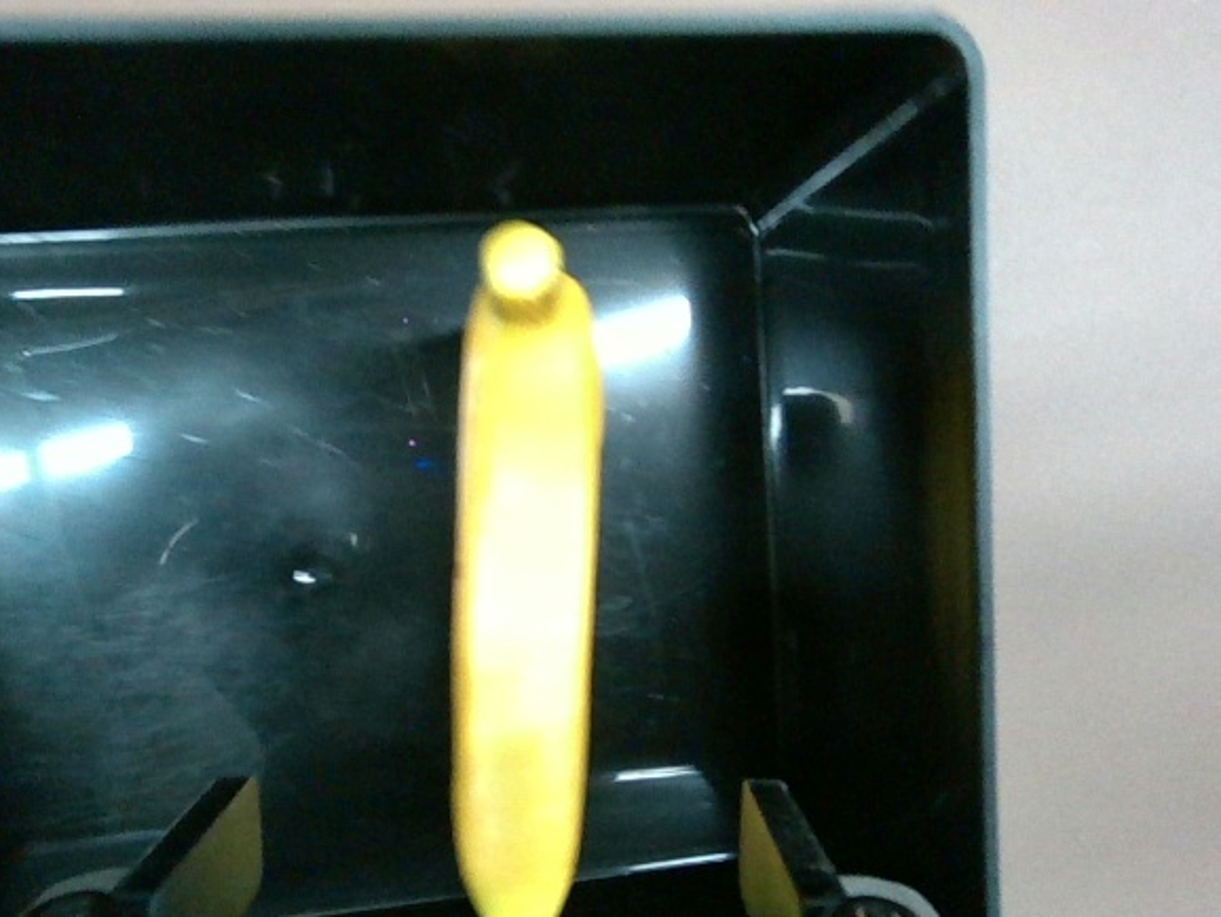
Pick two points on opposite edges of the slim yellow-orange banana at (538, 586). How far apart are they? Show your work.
Actual size ≈ 4.0 cm
Endpoints: (453, 583), (594, 589)
Size in the image = √((594 − 453)² + (589 − 583)²) = 141 px
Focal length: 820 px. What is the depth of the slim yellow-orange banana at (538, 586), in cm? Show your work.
Depth = focal length × actual size ÷ size in the image = 820 × 4.0 ÷ 141 = 23.3 cm
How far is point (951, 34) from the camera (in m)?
0.164
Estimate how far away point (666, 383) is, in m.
0.267
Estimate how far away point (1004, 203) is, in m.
0.278
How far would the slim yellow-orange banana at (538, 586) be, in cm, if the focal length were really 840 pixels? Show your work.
Depth = focal length × actual size ÷ size in the image = 840 × 4.0 ÷ 141 = 23.8 cm
